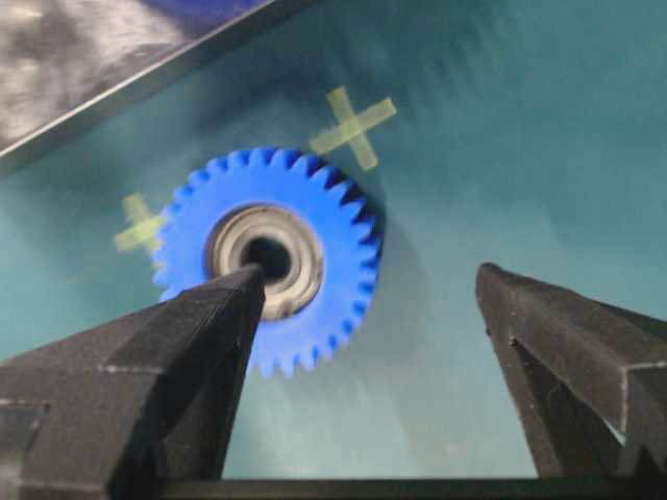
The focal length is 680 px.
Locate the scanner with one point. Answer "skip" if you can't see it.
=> skip
At which pixel can you see a silver bearing hub, and how far away, in cm? Answer "skip" if you can't see it.
=> 266,255, 19.1 cm
